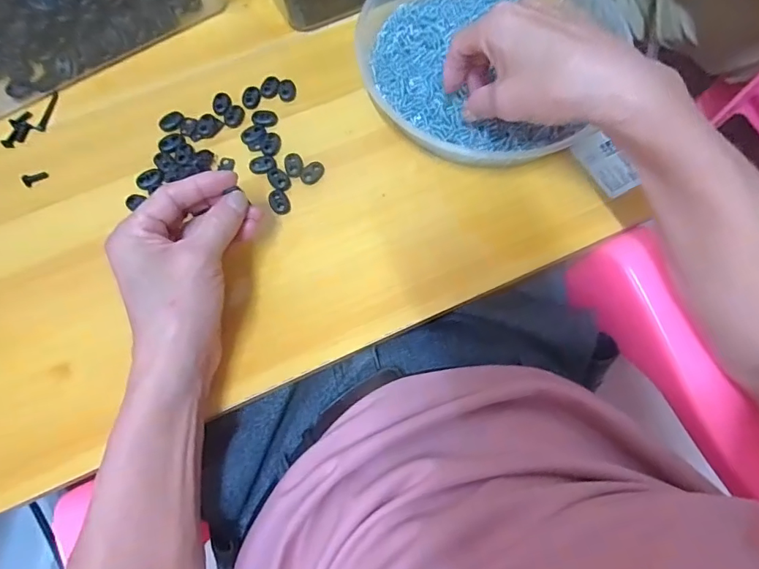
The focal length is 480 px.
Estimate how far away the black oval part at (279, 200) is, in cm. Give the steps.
Edges: (279, 189), (279, 215)
True size ≈ 2.1 cm
Apparent size = 215 - 189 = 26 px
Depth = focal length · true size / apparent size = 480 · 2.1 / 26 = 38.8 cm
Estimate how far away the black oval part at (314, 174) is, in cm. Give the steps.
Edges: (300, 173), (324, 173)
True size ≈ 2.0 cm
Apparent size = 324 - 300 = 24 px
Depth = focal length · true size / apparent size = 480 · 2.0 / 24 = 40.0 cm
